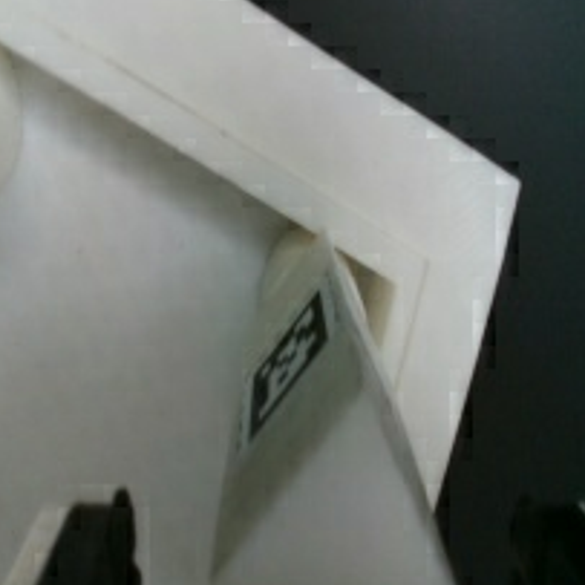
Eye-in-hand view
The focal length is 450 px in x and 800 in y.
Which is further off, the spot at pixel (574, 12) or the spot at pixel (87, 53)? the spot at pixel (574, 12)
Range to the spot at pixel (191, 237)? 15.5 centimeters
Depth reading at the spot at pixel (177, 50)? 12.1 centimeters
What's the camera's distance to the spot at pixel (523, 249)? 16.3 centimeters
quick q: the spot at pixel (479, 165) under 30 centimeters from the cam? yes
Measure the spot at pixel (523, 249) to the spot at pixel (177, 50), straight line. 12.3 centimeters
